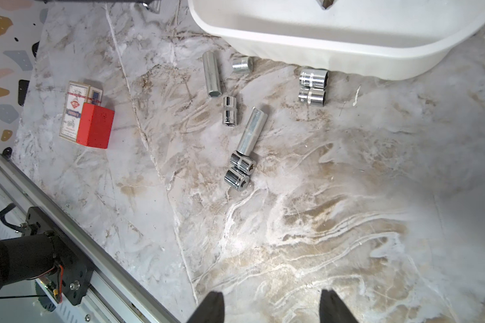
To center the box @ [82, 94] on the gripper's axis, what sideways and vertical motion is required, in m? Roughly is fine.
Shift 0.30 metres left and 0.04 metres up.
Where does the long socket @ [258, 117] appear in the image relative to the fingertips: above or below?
In the image, the long socket @ [258, 117] is above the fingertips.
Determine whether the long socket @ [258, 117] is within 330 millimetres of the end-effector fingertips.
yes
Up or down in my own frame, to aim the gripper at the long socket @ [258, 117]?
Go up.
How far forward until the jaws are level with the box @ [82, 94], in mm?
Around 302 millimetres forward.
